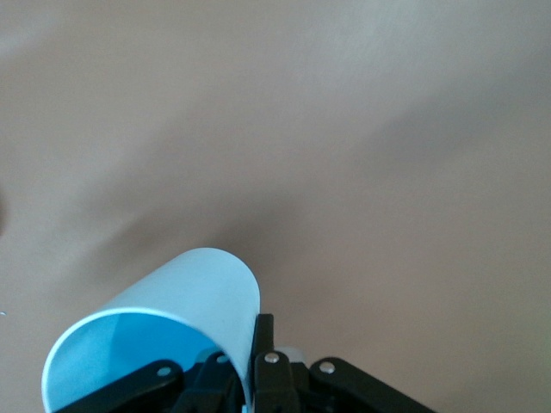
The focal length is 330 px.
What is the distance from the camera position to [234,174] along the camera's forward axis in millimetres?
443

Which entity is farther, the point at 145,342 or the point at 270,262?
the point at 270,262

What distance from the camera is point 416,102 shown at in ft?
1.341

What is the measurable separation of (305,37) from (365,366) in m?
0.474

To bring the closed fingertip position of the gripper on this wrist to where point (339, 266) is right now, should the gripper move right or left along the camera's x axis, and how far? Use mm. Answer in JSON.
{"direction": "right", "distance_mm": 98}

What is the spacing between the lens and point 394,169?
0.431 m

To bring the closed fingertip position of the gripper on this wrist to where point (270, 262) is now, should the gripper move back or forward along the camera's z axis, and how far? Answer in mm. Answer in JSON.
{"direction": "forward", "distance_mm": 310}

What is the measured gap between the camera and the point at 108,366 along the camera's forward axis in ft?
0.457

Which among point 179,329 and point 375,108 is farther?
point 375,108

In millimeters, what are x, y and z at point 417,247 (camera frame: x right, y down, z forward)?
(193, 54, 457)

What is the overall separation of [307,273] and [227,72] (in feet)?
0.946

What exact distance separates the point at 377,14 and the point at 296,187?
0.226 m

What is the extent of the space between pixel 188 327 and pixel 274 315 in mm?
331

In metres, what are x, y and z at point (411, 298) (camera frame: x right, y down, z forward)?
(0.192, 0.130, 0.478)

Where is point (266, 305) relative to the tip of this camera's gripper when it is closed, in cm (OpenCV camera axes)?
(-0.6, 8.5, 32.8)

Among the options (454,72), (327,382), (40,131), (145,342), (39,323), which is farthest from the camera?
(39,323)

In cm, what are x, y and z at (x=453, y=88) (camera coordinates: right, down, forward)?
(21.3, -14.6, 40.1)

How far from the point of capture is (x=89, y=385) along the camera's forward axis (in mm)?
130

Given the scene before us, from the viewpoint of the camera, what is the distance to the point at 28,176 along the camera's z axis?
1.489ft

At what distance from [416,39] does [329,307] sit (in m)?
0.371

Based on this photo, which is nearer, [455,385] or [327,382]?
[327,382]

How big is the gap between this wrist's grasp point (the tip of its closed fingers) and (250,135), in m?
0.307

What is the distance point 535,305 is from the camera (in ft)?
1.548

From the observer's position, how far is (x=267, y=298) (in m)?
0.489

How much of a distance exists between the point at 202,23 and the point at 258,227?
0.868ft

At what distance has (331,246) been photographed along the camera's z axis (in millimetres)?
463

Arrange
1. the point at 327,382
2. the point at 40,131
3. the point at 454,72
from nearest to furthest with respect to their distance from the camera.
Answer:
the point at 327,382, the point at 454,72, the point at 40,131
